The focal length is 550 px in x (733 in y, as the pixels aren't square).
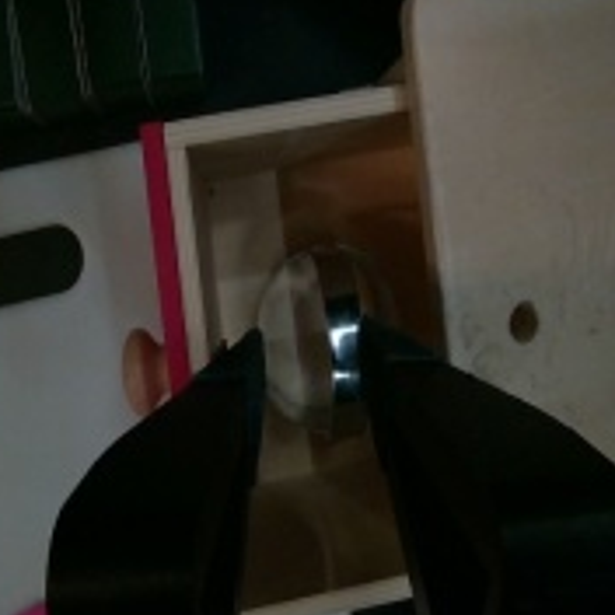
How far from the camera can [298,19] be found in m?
0.252

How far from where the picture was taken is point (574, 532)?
0.073m

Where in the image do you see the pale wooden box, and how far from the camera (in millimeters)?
(588, 158), 158 millimeters

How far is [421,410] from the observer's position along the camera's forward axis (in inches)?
3.88

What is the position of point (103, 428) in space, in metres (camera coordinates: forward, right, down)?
(0.239, -0.091, 0.040)

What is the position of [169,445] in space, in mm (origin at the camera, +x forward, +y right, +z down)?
(87, -22, 17)

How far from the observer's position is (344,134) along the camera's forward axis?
7.27 inches

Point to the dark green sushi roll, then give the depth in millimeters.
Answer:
(82, 26), 202 millimeters

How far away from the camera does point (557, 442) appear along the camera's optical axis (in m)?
0.084

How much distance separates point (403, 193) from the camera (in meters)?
0.243

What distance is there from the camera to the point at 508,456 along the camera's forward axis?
82mm

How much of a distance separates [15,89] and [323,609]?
0.176 metres

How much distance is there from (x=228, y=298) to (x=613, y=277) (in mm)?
143

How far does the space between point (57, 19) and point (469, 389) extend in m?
0.184

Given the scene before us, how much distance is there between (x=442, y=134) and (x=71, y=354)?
17.3 cm

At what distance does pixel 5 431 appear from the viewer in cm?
23.3

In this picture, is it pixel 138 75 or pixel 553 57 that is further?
pixel 138 75

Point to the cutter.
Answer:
(302, 298)

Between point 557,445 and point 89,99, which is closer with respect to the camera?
point 557,445

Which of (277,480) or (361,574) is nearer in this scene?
(361,574)
